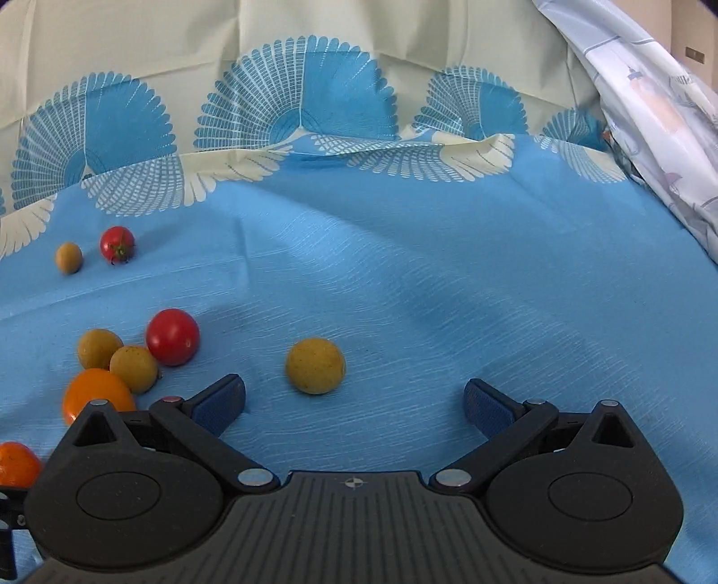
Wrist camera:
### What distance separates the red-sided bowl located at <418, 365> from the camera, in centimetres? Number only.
Not in the image

